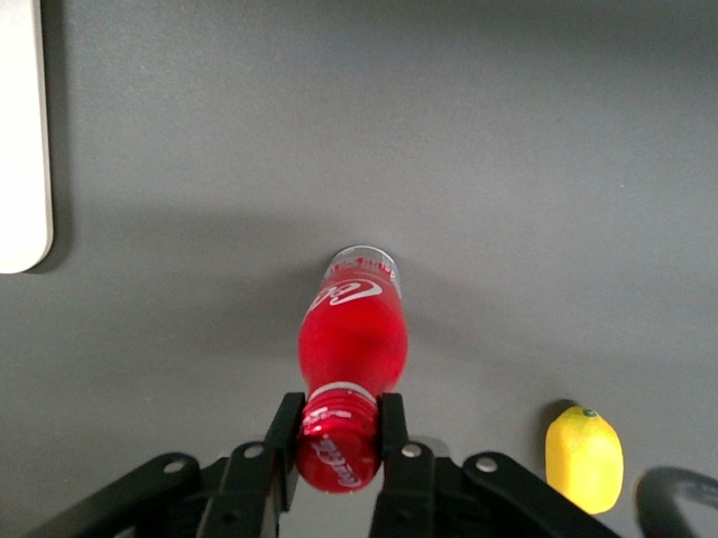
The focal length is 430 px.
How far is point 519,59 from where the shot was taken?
27.0cm

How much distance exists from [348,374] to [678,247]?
0.889ft

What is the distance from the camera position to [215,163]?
0.948 ft

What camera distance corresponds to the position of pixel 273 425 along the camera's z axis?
12.7 centimetres

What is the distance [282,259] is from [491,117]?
17.0 centimetres

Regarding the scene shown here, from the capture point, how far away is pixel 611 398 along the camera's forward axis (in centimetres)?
32.8

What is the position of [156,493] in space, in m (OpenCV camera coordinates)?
(-0.045, 0.049, 0.094)

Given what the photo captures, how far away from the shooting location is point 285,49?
271 mm

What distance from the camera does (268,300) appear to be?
313mm

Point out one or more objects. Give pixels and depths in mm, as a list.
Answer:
- bottle (349, 337): 174 mm

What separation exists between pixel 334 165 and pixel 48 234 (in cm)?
20.4

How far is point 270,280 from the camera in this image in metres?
0.309

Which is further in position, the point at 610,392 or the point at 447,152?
the point at 610,392

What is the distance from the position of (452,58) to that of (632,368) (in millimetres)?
258

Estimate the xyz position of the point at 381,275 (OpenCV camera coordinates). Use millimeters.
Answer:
(10, 3, 242)

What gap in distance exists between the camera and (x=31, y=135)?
0.281 m

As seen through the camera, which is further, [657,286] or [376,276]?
[657,286]

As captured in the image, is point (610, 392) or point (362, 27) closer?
point (362, 27)
